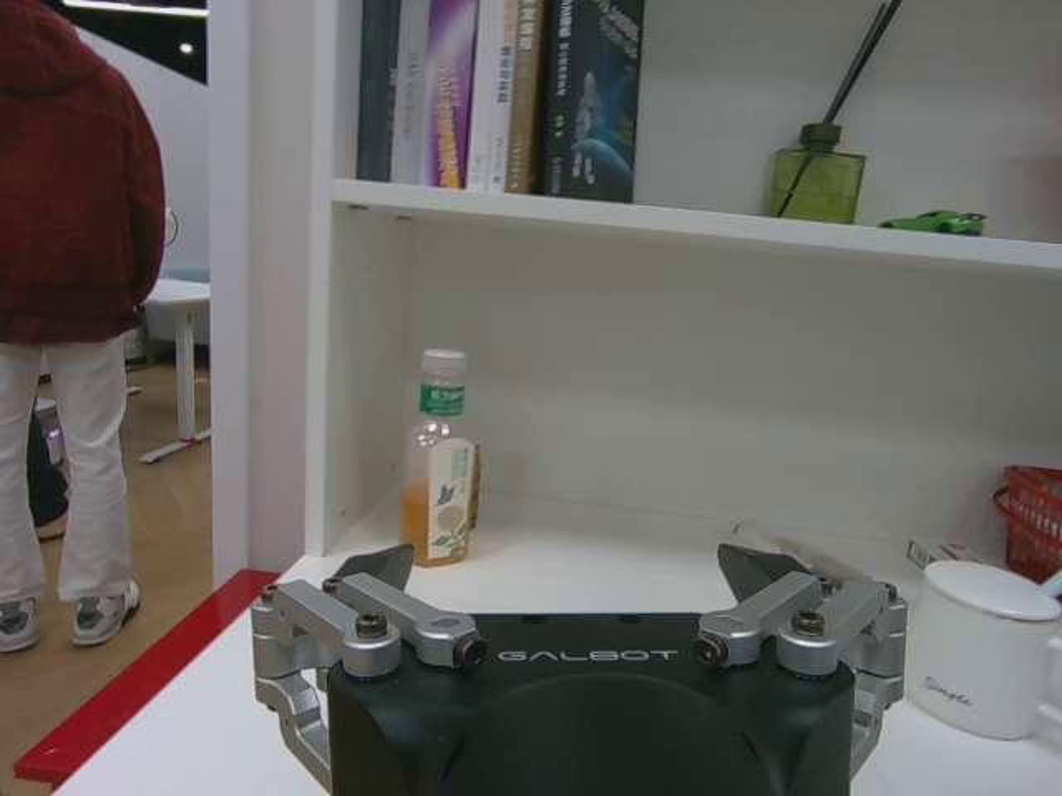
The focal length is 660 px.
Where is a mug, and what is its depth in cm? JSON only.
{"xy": [986, 642], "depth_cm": 44.4}
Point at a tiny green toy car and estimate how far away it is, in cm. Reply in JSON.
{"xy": [949, 223], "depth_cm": 53.9}
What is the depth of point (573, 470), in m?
0.82
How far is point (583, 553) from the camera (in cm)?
69.3
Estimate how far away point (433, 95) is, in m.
0.59
